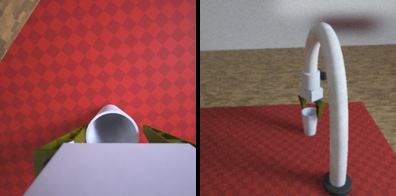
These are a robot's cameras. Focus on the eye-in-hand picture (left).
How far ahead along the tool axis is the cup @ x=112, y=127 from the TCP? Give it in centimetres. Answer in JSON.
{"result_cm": 6.5}
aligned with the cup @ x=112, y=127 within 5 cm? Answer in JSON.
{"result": true}
